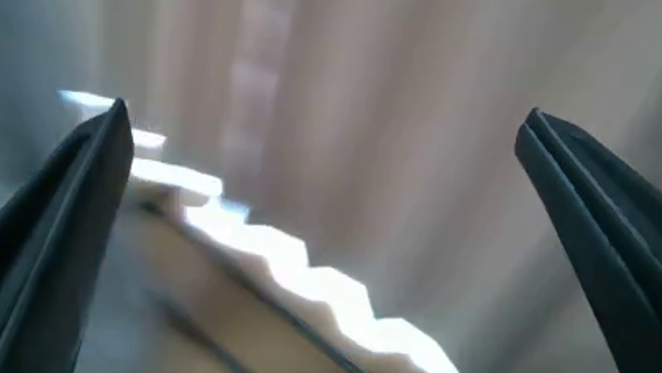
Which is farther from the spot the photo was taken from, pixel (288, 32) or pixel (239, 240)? Pixel (239, 240) is the farther one.
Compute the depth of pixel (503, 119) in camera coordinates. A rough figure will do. It's roughly 77 centimeters from the lens.
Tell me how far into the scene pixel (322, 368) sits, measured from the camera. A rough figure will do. Maybe 99 centimeters.
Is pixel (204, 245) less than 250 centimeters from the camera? yes
